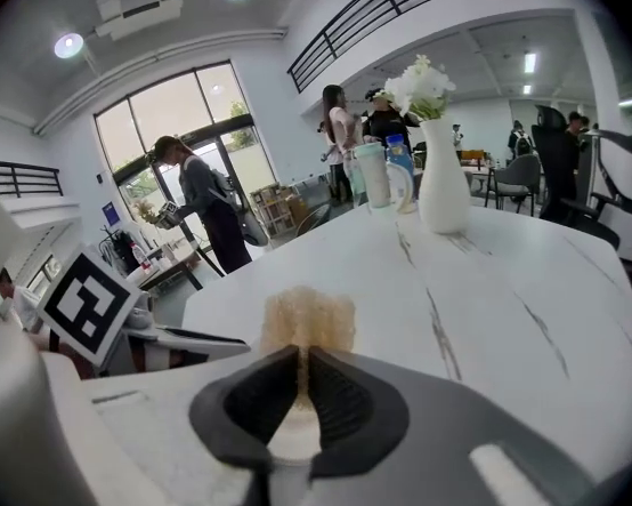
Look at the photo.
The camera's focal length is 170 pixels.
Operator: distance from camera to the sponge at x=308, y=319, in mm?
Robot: 115 millimeters.
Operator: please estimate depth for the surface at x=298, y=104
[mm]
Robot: 3559 millimeters.
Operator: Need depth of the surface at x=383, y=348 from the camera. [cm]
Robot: 15.6 centimeters.
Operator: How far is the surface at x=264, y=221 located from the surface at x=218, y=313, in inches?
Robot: 115.3 inches.
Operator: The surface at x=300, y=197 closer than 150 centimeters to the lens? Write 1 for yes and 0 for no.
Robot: 0
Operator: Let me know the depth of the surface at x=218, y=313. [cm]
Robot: 28.4 centimeters.
